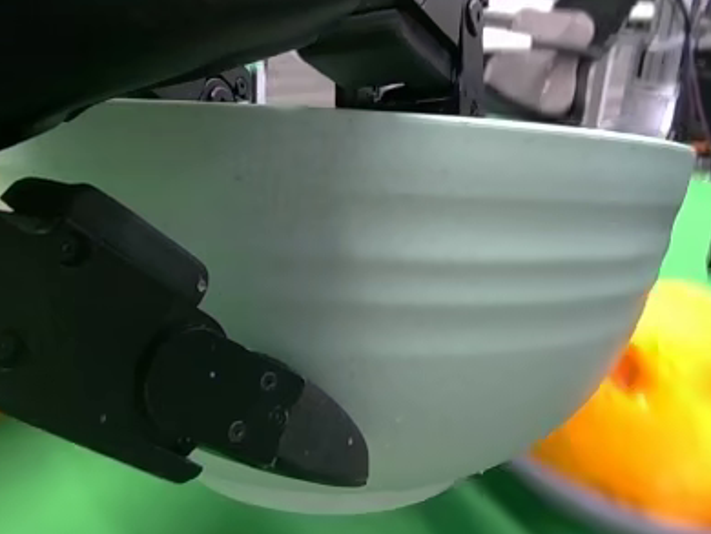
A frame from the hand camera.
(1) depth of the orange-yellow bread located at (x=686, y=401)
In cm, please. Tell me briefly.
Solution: Somewhere near 27.9 cm.
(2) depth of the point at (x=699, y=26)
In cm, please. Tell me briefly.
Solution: Somewhere near 271.2 cm.
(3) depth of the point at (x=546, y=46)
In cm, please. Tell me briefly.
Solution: Somewhere near 185.3 cm.
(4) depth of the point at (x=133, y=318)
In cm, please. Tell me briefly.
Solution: Somewhere near 10.5 cm.
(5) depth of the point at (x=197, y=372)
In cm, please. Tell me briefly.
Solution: Somewhere near 11.3 cm.
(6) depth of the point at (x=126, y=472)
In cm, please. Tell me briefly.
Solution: Somewhere near 29.5 cm.
